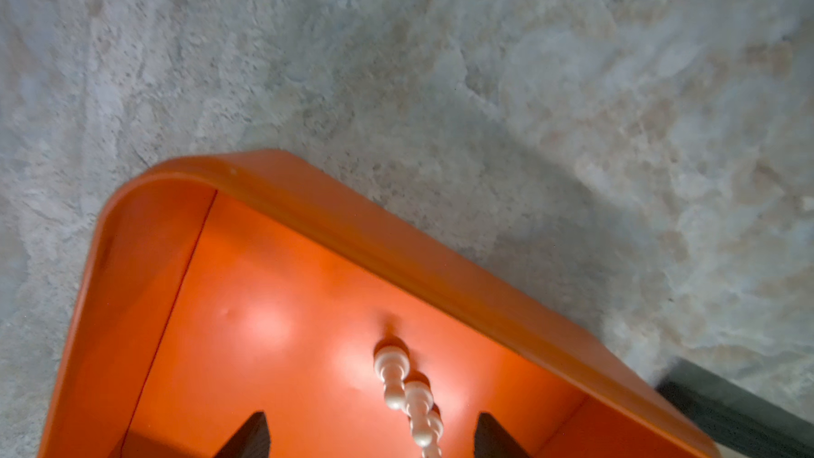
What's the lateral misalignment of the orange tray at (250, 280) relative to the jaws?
Maybe 48 millimetres to the left.
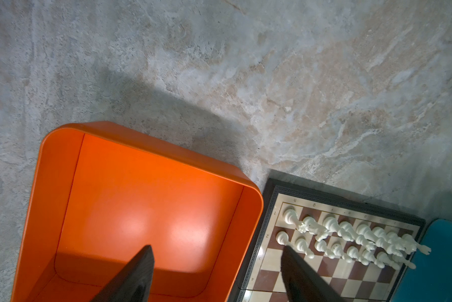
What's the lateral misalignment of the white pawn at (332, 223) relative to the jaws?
Maybe 155 millimetres to the right.
